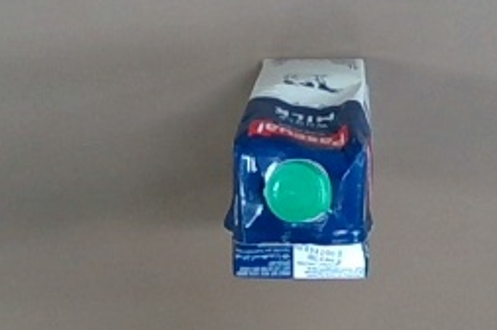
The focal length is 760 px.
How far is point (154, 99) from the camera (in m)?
0.58
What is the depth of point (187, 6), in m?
0.56
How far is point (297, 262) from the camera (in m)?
0.40
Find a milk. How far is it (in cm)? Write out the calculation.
Pixel: (299, 173)
Endpoints: (234, 168), (368, 168)
Apparent size = 368 - 234 = 134 px
Actual size: about 7.0 cm
Distance = focal length * actual size / apparent size = 760 * 7.0 / 134 = 39.7 cm
